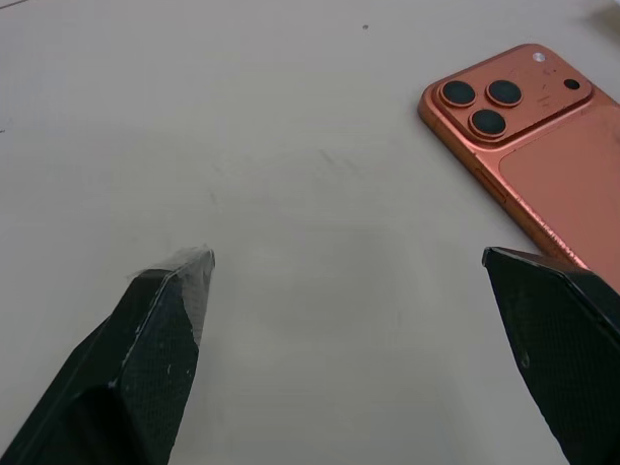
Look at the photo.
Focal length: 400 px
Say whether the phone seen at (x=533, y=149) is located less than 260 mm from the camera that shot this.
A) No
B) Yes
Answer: B
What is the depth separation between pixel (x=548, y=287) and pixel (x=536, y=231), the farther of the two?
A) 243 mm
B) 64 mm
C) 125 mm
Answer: B
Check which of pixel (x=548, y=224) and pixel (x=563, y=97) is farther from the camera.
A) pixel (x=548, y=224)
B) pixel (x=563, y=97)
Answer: B
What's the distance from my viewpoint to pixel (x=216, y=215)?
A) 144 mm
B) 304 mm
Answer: A
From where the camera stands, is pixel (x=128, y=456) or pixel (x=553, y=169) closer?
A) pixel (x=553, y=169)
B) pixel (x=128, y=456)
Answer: B
